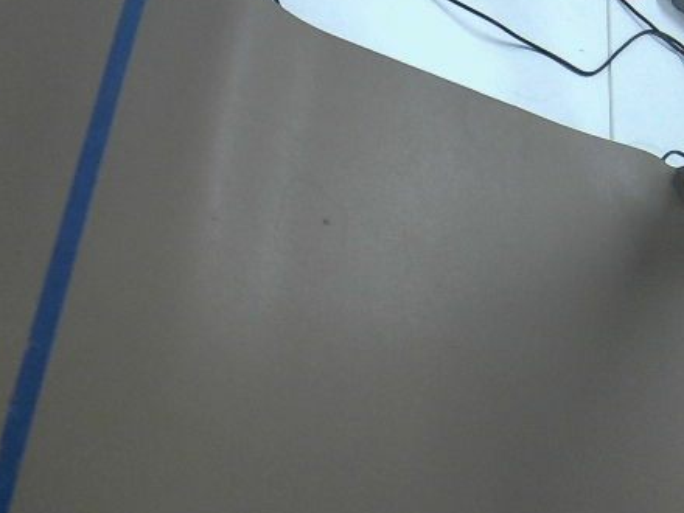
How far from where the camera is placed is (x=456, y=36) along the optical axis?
2.004ft

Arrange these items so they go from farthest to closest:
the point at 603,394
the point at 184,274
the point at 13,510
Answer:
the point at 603,394
the point at 184,274
the point at 13,510

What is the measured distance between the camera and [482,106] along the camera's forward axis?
0.448 metres

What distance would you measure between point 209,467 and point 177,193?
5.12 inches

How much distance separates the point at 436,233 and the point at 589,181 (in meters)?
0.125

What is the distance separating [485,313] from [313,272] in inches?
4.04

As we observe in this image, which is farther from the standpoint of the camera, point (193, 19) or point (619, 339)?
point (619, 339)

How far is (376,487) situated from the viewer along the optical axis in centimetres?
34.3

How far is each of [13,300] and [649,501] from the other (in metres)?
0.345

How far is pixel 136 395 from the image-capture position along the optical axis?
1.025 feet

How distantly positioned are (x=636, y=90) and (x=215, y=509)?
558mm

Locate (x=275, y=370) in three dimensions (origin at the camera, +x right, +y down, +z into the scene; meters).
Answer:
(-0.031, 0.054, 0.341)

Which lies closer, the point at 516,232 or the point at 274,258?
the point at 274,258

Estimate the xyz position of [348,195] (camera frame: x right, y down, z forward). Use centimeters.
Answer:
(0.4, -3.3, 39.0)

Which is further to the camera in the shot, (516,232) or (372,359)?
(516,232)

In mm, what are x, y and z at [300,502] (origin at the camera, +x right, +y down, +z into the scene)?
(-19, 112, 326)

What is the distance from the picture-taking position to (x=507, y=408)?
386mm

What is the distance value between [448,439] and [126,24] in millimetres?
267

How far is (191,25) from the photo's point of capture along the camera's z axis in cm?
38.2

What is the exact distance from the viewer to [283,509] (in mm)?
322

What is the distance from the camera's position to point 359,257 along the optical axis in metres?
0.380

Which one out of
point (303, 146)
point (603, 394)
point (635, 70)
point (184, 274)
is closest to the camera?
point (184, 274)

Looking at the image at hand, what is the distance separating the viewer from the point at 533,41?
0.645 metres
